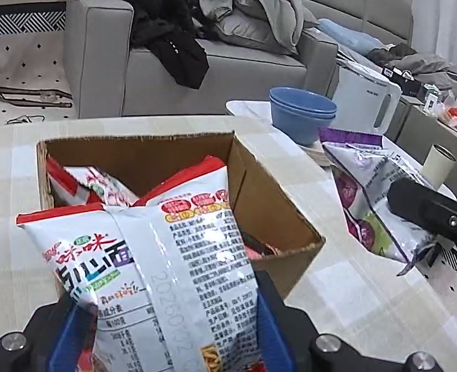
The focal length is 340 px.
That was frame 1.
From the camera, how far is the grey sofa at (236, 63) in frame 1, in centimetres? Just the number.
169.8

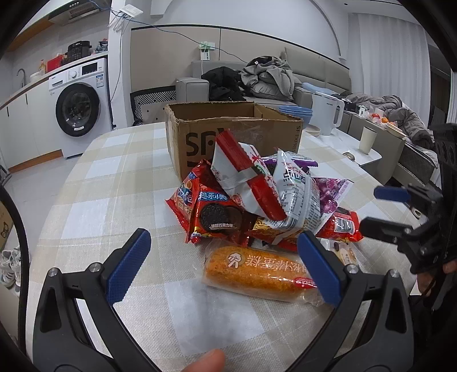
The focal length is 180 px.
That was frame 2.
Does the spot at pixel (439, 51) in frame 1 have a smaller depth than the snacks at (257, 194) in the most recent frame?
No

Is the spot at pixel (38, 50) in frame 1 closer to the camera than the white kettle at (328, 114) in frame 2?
No

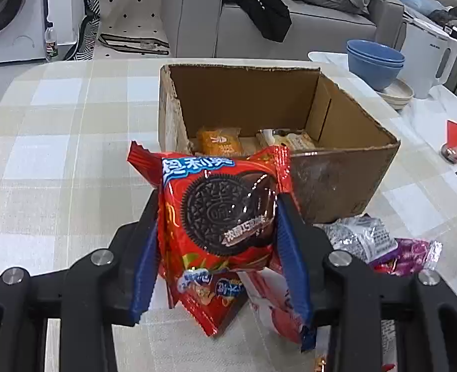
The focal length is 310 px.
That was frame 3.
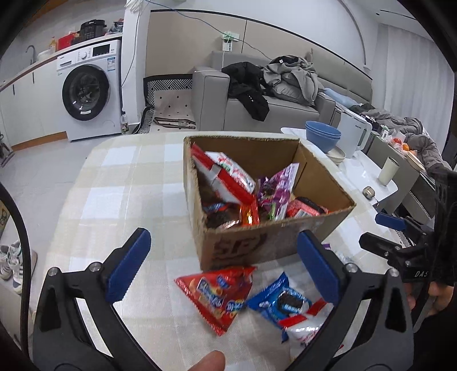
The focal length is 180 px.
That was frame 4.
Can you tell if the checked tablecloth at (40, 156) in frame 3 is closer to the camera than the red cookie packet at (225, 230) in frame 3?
No

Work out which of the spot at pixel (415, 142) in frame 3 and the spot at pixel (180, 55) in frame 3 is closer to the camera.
spot at pixel (415, 142) in frame 3

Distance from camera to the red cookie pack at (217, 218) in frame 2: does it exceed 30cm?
No

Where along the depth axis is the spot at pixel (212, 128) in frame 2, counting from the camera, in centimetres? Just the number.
23.6

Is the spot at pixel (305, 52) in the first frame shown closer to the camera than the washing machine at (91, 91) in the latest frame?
No

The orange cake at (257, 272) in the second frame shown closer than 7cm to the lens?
No

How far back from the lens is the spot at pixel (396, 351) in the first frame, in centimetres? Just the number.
36.3

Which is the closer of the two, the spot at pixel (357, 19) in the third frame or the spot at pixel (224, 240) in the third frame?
spot at pixel (224, 240) in the third frame

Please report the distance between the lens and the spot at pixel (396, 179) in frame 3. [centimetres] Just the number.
43.8

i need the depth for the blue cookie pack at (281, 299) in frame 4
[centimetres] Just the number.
17.8

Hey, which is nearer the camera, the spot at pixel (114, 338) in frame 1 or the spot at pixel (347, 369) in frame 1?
spot at pixel (347, 369) in frame 1

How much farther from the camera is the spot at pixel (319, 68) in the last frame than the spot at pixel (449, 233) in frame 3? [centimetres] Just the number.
169.6

